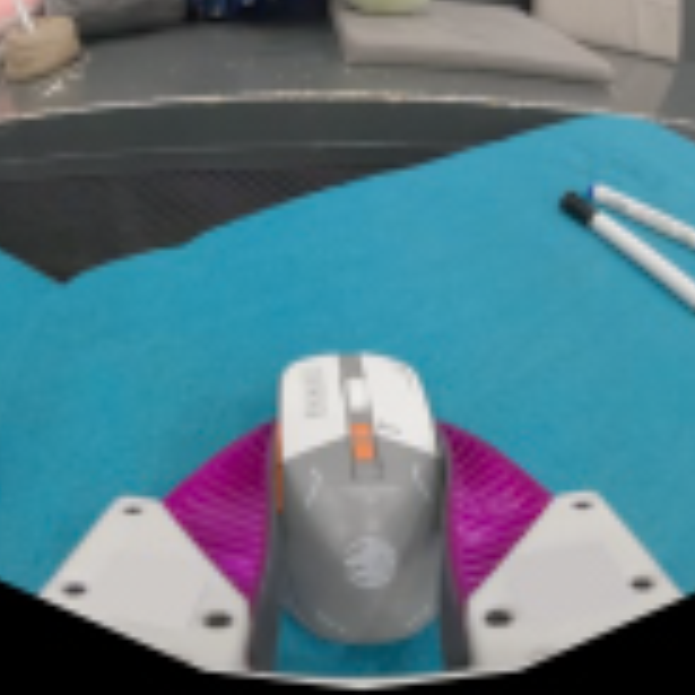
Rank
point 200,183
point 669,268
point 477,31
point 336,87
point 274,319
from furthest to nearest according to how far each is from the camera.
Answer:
1. point 477,31
2. point 200,183
3. point 336,87
4. point 669,268
5. point 274,319

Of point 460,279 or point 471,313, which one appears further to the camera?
point 460,279

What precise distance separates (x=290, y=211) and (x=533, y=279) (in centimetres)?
17.7

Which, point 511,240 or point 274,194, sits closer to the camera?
point 511,240

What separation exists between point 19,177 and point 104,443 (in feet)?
1.74

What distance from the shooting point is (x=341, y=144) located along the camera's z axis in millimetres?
566

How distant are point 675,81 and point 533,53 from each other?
433mm

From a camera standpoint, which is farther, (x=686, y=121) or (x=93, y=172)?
(x=686, y=121)

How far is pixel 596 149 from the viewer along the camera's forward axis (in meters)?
0.45

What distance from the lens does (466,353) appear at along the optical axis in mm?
257

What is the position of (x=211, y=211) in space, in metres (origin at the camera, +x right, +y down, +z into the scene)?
(-0.178, -0.170, 0.608)

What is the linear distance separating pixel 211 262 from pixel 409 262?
0.12 metres

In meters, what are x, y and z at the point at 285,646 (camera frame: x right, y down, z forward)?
(-0.023, 0.111, 0.153)

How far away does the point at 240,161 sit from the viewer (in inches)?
22.24

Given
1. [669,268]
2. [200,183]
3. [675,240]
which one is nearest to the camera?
[669,268]

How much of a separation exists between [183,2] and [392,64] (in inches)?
18.67

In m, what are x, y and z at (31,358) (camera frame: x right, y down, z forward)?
(-0.174, 0.016, 0.233)

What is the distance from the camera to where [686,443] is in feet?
0.70

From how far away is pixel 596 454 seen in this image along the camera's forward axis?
21.3 cm

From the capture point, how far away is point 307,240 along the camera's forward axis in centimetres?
32.0

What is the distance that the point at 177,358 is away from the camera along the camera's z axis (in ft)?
0.80

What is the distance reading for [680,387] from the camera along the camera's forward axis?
23.9cm

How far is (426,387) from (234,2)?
0.85 metres
